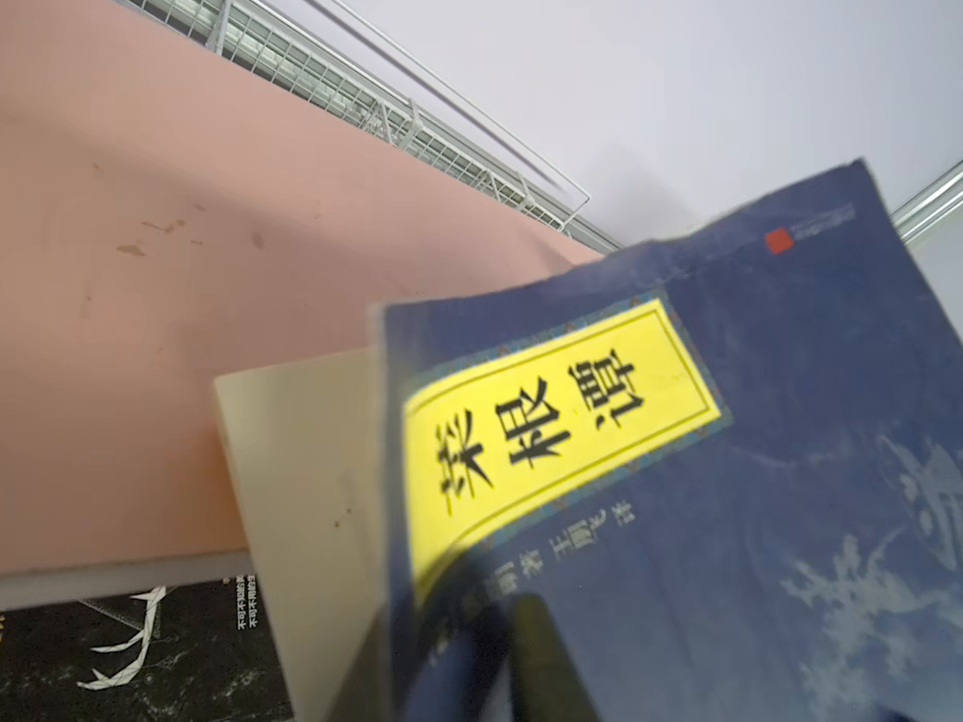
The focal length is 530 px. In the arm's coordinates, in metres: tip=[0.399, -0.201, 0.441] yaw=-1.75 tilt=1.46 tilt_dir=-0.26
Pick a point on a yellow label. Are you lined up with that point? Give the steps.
Yellow label: at (515, 429)
Spot straight below the gripper: (445, 633)
Offset right in the image ≈ -0.004 m
Offset up in the image ≈ 0.023 m
Image right, in the arm's axes = (cos(yaw), sin(yaw)) = (cos(-1.75), sin(-1.75)) = (-0.178, -0.984)
Image up, in the arm's axes = (-sin(yaw), cos(yaw)) = (0.984, -0.178)
Move = offset right × image right + offset up × image up = -0.004 × (-0.178, -0.984) + 0.023 × (0.984, -0.178) = (0.023, 0.000) m
New position = tip + move = (0.399, -0.201) + (0.023, 0.000) = (0.422, -0.201) m
Length of the move = √(0.023² + 0.000²) = 0.023 m
Lined up (within 0.02 m)? 0.023 ≥ 0.02, so no
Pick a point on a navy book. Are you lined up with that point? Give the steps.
Navy book: at (702, 442)
Spot straight below the gripper: (445, 633)
Offset right in the image ≈ 0.035 m
Offset up in the image ≈ 0.031 m
Image right, in the arm's axes = (cos(yaw), sin(yaw)) = (cos(-1.75), sin(-1.75)) = (-0.178, -0.984)
Image up, in the arm's axes = (-sin(yaw), cos(yaw)) = (0.984, -0.178)
Move = offset right × image right + offset up × image up = 0.035 × (-0.178, -0.984) + 0.031 × (0.984, -0.178) = (0.024, -0.040) m
New position = tip + move = (0.399, -0.201) + (0.024, -0.040) = (0.423, -0.241) m
Length of the move = √(0.024² + (-0.040)²) = 0.047 m
Lined up (within 0.02 m)? 0.047 ≥ 0.02, so no
